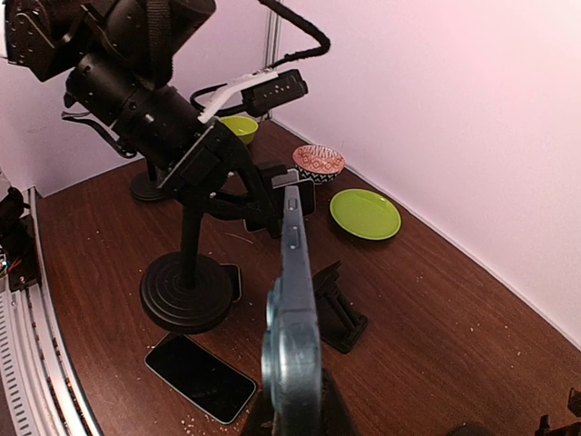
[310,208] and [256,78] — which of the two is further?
[310,208]

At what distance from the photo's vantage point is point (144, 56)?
158mm

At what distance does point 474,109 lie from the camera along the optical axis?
0.493 metres

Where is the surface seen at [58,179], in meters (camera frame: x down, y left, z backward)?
(-0.091, 0.592, -0.611)

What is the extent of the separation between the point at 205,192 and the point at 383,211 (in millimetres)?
490

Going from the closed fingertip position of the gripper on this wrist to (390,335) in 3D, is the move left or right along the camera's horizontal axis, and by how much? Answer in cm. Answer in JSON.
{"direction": "right", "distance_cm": 14.6}

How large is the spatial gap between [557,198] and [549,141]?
0.346 ft

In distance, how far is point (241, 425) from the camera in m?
0.316

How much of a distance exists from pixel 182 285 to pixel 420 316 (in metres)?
0.375

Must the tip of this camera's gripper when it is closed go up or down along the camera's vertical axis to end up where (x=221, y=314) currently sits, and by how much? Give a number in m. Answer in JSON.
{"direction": "down", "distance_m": 0.055}

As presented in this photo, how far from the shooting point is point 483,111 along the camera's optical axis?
1.580 ft

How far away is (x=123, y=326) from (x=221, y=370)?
164 mm

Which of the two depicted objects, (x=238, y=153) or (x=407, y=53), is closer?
(x=238, y=153)

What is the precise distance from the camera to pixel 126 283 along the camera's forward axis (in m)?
0.442

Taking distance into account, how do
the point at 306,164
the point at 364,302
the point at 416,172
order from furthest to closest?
the point at 306,164
the point at 416,172
the point at 364,302

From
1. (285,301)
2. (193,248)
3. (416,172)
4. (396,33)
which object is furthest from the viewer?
(416,172)

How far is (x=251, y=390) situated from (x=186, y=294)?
0.152m

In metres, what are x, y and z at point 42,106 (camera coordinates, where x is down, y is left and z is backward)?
(-0.240, 0.557, -0.489)

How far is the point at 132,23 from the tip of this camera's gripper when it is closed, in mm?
200

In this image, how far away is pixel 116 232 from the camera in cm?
51.7

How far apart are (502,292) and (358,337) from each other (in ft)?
1.138

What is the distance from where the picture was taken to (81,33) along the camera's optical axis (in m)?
0.150

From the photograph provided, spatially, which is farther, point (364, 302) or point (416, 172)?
point (416, 172)

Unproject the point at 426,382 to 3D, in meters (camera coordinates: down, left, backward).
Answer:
(0.244, -0.192, -0.377)

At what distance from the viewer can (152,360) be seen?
355mm

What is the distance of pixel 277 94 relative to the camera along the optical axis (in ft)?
0.773

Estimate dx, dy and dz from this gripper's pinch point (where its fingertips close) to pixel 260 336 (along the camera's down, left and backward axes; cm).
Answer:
(11.7, 5.1, -32.2)
